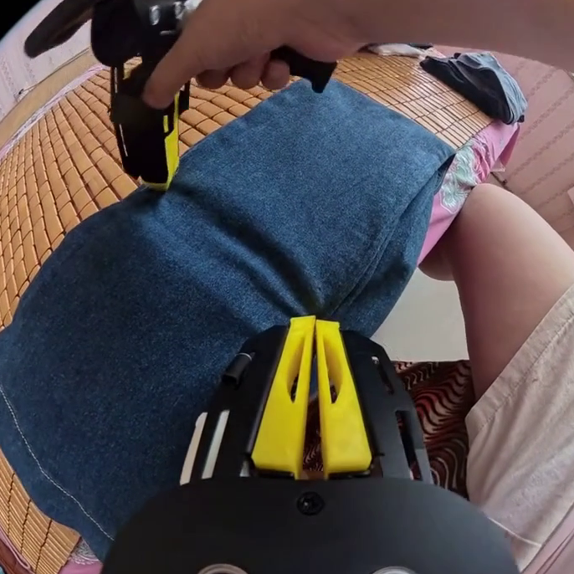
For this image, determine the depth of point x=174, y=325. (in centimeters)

22.1 centimeters

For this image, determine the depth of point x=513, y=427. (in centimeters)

14.1 centimeters

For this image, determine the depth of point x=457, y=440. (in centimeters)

22.2 centimeters

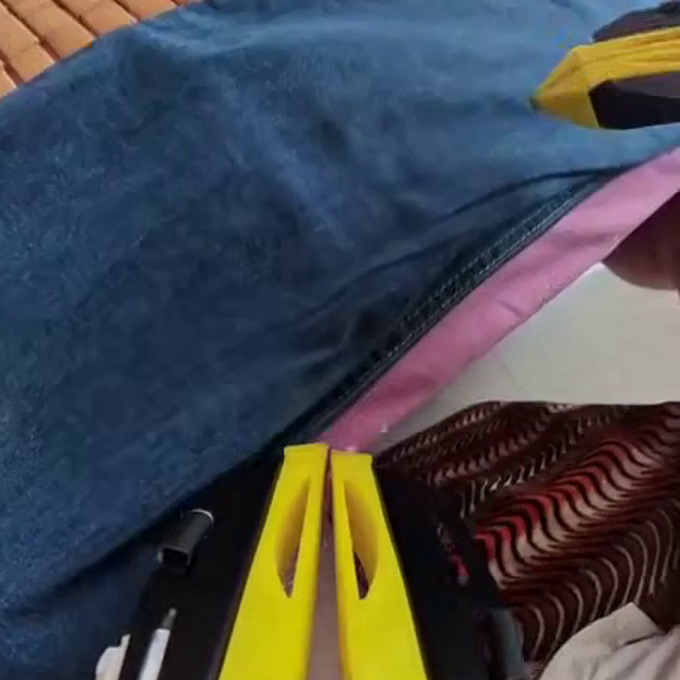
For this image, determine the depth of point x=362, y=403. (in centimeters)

25.4 centimeters

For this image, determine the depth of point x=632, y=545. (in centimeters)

27.0 centimeters

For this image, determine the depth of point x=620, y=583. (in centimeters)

25.0 centimeters

